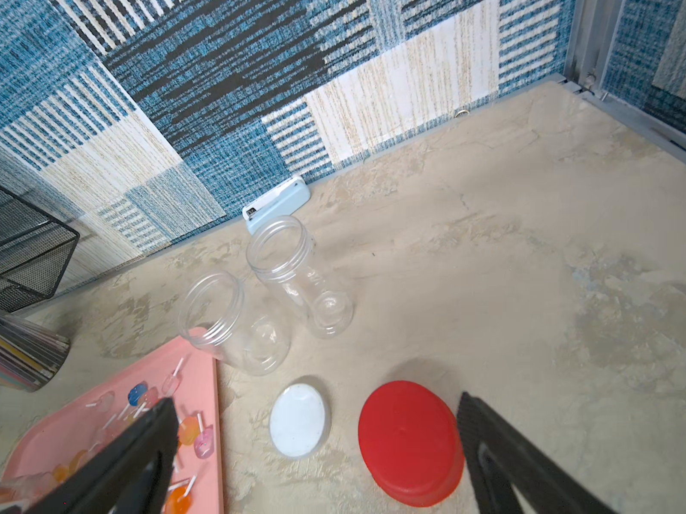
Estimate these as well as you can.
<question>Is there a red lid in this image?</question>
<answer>yes</answer>
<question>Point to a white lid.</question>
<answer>(297, 420)</answer>
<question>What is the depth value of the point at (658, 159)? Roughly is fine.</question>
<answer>roughly 11 inches</answer>
